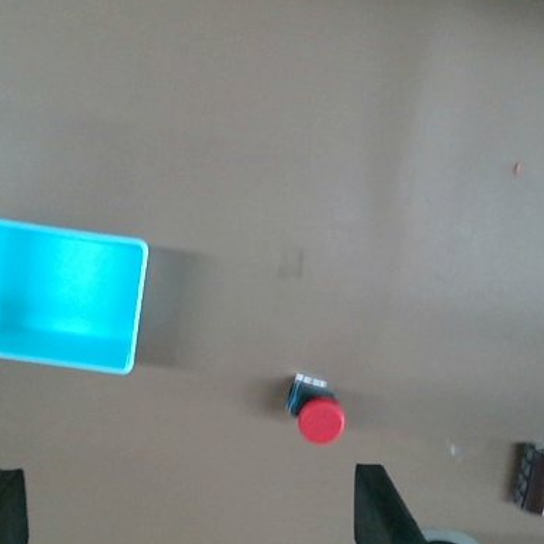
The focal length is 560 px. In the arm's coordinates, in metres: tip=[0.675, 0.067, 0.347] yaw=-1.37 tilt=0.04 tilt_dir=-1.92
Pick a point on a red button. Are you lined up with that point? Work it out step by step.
Red button: at (321, 418)
Spot straight below the gripper: (206, 295)
Gap right in the image ≈ 0.093 m
Gap up in the image ≈ -0.092 m
Image right, in the arm's axes = (cos(yaw), sin(yaw)) = (cos(-1.37), sin(-1.37)) = (0.199, -0.980)
Image up, in the arm's axes = (-sin(yaw), cos(yaw)) = (0.980, 0.199)
Move = gap right × image right + gap up × image up = 0.093 × (0.199, -0.980) + (-0.092) × (0.980, 0.199) = (-0.072, -0.109) m
Target = tip + move = (0.675, 0.067) + (-0.072, -0.109) = (0.603, -0.042) m
Distance to move = √((-0.072)² + (-0.109)²) = 0.131 m
Lined up (within 0.02 m)? 0.131 ≥ 0.02, so no
